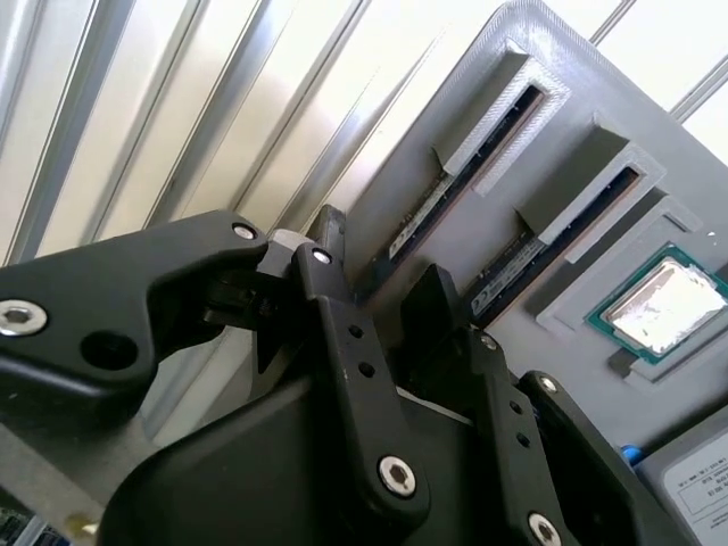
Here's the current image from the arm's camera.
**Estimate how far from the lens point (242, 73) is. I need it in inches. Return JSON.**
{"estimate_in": 5.5}

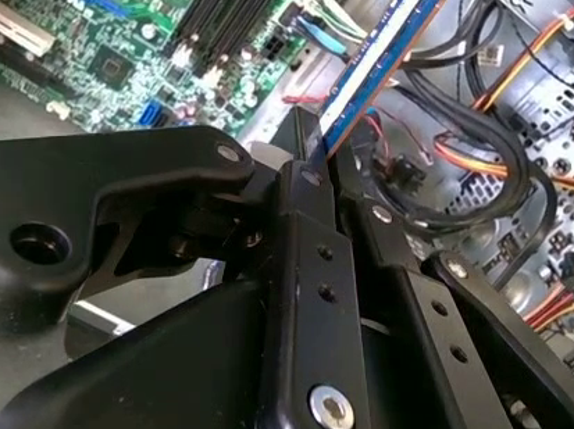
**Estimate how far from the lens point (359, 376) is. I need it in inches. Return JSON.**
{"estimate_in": 2.9}

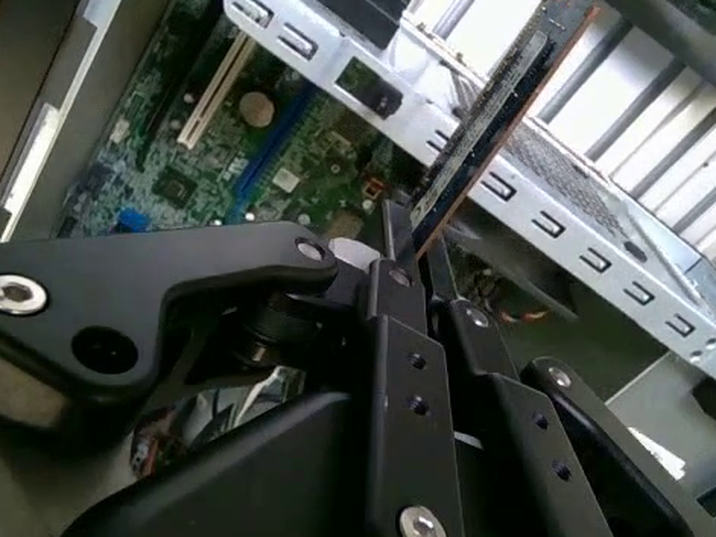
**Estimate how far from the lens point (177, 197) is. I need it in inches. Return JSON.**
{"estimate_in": 14.8}

